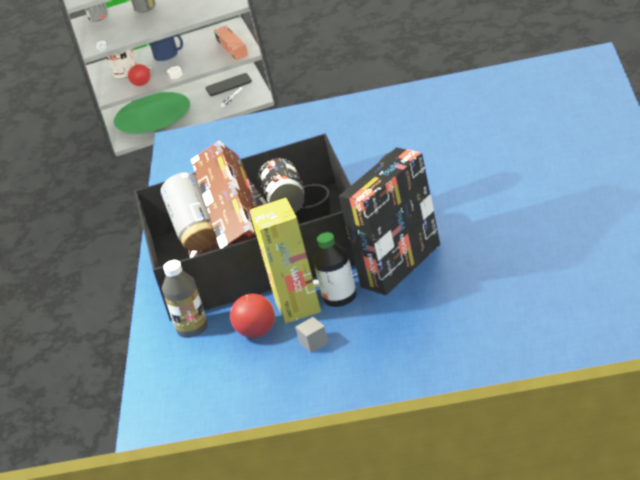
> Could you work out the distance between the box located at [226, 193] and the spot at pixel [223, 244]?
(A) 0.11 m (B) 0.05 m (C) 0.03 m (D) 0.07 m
A
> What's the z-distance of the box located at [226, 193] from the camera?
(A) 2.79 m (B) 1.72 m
A
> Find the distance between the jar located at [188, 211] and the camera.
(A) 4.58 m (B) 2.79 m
B
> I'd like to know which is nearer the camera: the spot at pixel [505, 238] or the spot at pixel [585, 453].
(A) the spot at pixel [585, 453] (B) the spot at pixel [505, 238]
A
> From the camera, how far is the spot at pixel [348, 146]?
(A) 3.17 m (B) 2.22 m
A
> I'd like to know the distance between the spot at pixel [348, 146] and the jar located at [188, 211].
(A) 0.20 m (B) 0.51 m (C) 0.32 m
B
